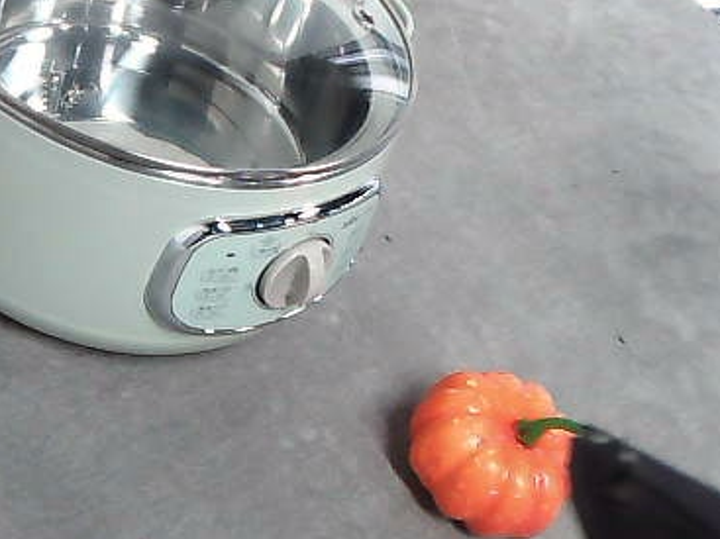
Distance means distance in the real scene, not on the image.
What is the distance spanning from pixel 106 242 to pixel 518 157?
411 mm

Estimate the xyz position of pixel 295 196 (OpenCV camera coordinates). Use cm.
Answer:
(-2.7, -3.0, 36.4)

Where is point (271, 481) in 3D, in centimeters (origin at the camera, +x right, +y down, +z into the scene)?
(-4.2, 10.1, 42.1)

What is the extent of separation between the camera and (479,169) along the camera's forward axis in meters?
0.659

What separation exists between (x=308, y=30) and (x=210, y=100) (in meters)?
0.077

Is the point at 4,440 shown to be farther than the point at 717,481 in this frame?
No

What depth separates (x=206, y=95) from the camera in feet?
1.733

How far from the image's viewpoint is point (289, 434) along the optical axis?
44.2cm

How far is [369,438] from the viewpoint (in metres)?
0.461

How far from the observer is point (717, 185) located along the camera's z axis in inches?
30.22

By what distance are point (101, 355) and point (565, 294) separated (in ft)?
1.030

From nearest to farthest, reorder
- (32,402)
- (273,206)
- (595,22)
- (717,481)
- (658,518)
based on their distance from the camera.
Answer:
(658,518), (273,206), (32,402), (717,481), (595,22)

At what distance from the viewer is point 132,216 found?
0.339 metres

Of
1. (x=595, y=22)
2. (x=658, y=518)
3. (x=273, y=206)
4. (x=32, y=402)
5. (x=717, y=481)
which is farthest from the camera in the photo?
(x=595, y=22)

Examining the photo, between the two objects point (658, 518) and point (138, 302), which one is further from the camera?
point (138, 302)

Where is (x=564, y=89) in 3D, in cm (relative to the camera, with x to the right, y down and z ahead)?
(17.3, -15.4, 78.4)

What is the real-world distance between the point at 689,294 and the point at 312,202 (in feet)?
1.230

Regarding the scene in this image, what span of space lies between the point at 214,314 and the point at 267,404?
0.079 metres

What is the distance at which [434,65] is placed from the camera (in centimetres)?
73.1

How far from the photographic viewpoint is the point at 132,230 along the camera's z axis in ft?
1.130

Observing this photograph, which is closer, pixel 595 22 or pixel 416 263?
pixel 416 263

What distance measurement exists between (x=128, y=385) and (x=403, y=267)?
0.201 m

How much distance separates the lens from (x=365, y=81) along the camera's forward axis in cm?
46.7
